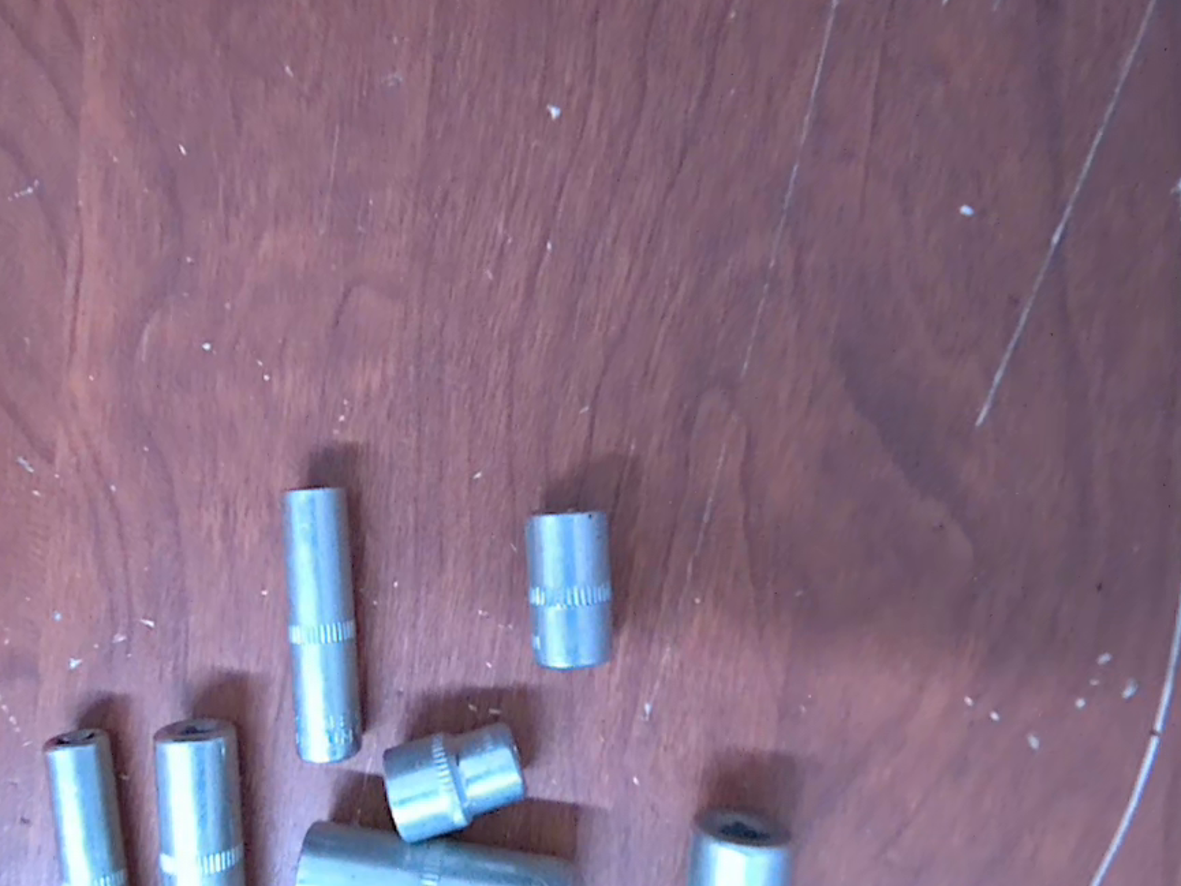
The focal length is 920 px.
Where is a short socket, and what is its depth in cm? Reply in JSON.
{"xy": [448, 778], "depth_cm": 15.3}
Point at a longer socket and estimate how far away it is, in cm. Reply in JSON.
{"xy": [311, 512], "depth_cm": 15.7}
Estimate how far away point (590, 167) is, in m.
0.153
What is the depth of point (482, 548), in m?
0.163
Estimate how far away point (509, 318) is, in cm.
15.8
